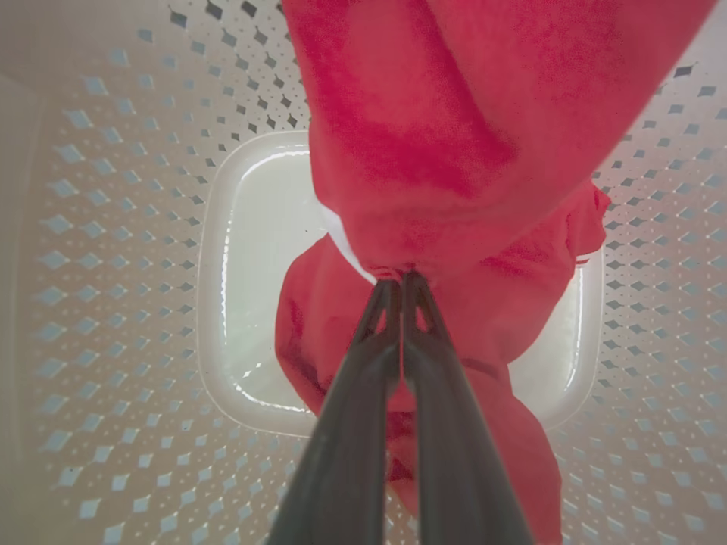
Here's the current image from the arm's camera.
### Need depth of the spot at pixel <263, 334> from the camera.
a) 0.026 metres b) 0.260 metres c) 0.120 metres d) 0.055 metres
b)

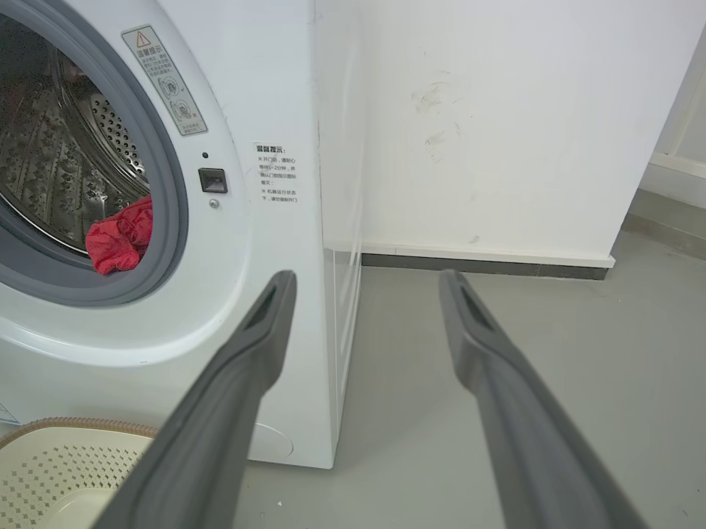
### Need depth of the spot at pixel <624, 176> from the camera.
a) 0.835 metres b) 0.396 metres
a)

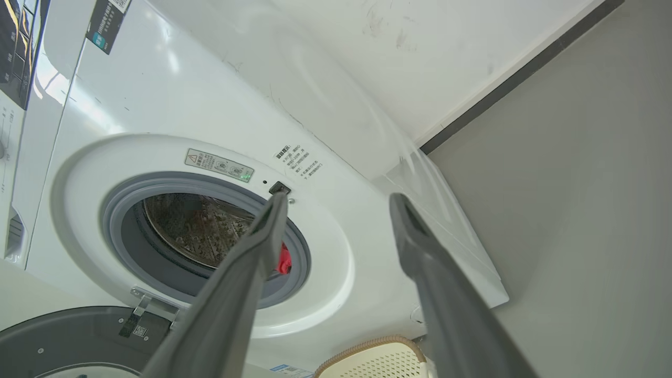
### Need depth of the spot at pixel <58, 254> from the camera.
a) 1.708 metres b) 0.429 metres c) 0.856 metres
b)

